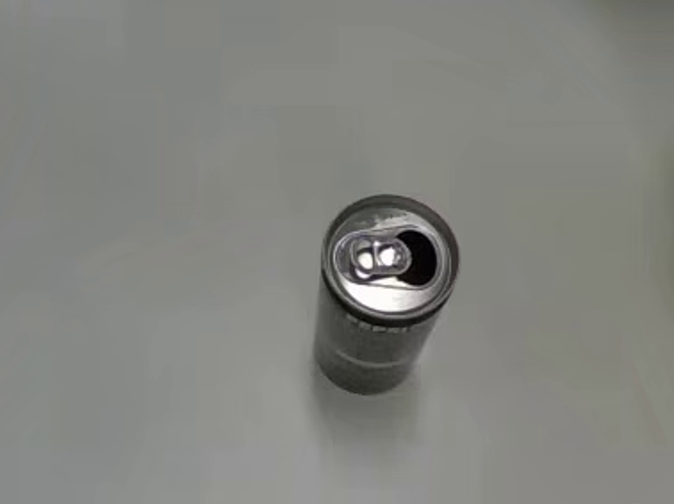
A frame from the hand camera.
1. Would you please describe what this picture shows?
An opened metal drink can stands upright on a plain grey surface, seen from above at an angle.
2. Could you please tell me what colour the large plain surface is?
Grey
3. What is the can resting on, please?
A plain, smooth surface
4. How wide do my fingers need to spread to hold the can at <384, 300>?
4.7 cm
